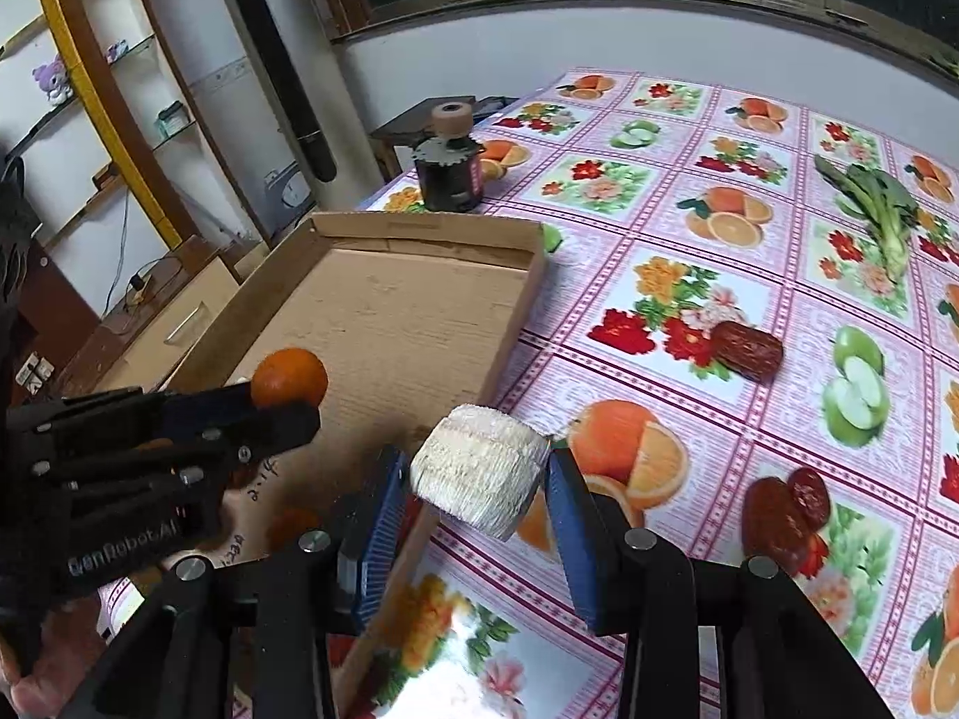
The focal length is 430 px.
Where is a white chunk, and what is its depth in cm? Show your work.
Location: (479, 465)
Opposite edges: (428, 438), (534, 494)
Size in pixels = sqrt((534 - 428)^2 + (494 - 438)^2) = 120 px
True size: about 3.2 cm
Distance = focal length * true size / size in pixels = 430 * 3.2 / 120 = 11.5 cm
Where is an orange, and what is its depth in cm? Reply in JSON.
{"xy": [289, 374], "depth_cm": 15.9}
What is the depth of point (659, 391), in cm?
21.2
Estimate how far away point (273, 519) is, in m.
0.203
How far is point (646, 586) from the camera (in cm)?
6.5
